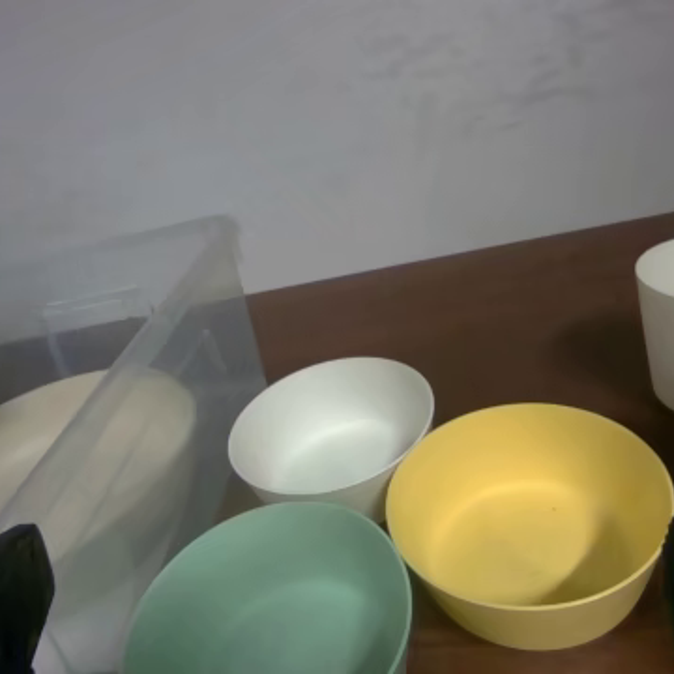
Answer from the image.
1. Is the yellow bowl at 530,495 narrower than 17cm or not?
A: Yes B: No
A: Yes
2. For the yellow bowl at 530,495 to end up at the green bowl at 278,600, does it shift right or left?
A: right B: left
B: left
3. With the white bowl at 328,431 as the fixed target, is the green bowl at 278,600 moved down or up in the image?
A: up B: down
A: up
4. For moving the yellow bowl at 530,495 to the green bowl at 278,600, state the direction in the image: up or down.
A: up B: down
B: down
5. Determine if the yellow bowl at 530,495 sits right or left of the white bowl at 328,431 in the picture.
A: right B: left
A: right
